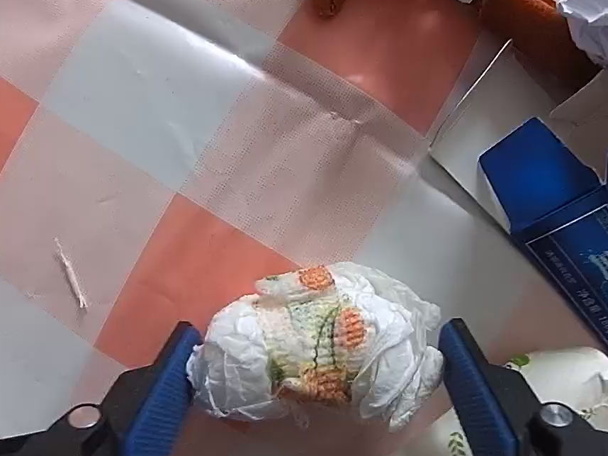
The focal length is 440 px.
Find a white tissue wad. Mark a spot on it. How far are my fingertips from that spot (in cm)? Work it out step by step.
Where the fingertips would meet: at (320, 335), depth ≈ 13.1 cm
White tissue wad: at (260, 351), depth ≈ 9.3 cm
Forward = object depth − fingertip depth = 9.3 − 13.1 = -3.8 cm
Right of the fingertips ≈ -1.3 cm
Down from the fingertips ≈ -0.6 cm
Distance = √(forward² + right² + down²) = √((-3.8)² + (-1.3)² + (-0.6)²) = 4.1 cm
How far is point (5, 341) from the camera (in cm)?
11.1
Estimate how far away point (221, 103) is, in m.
0.124
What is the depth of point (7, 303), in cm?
11.2
